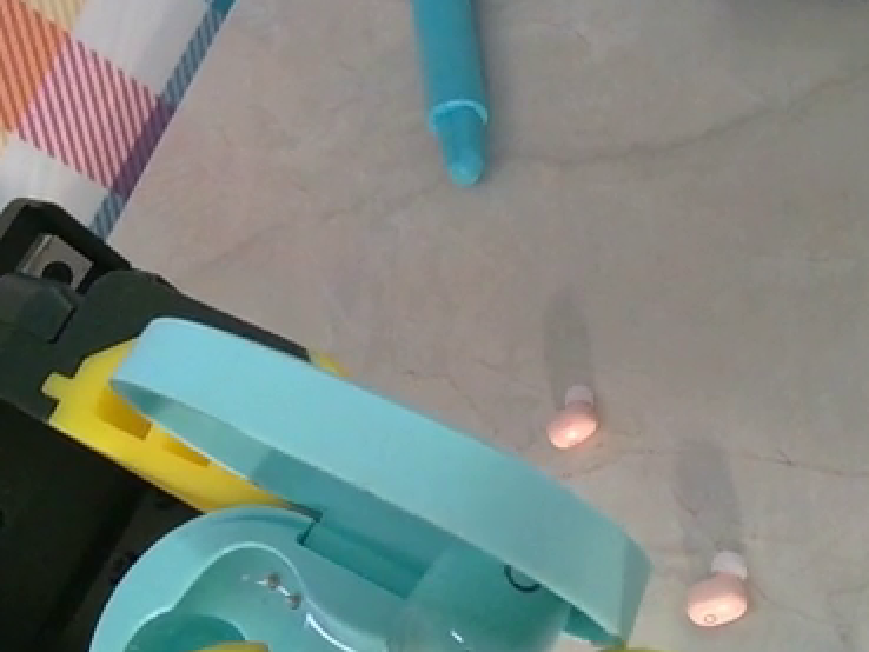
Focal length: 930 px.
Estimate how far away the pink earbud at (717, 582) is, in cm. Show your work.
Real span ≈ 2.4 cm
Edge pixels: (717, 554), (717, 624)
Apparent span = 624 - 554 = 70 px
Depth = focal length × real span / apparent span = 930 × 2.4 / 70 = 31.9 cm
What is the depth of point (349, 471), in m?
0.077
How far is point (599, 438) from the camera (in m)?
0.382
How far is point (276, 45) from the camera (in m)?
0.650
